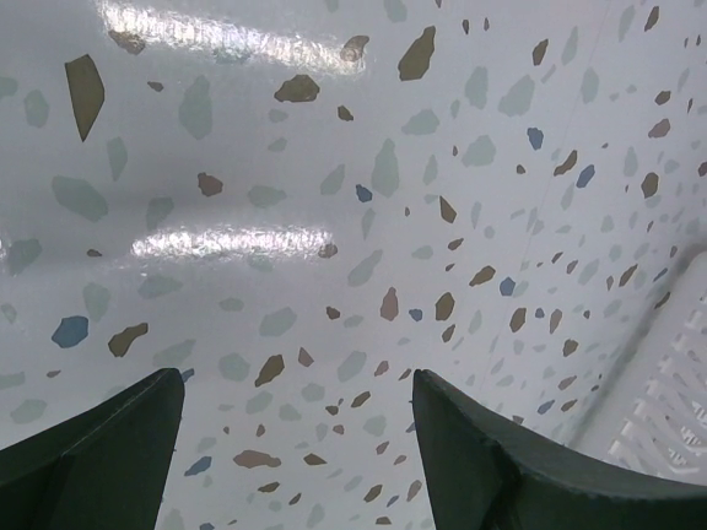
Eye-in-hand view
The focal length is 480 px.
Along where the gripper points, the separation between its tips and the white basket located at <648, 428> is 9.9 centimetres.
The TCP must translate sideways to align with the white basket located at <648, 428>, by 28.1 centimetres right.
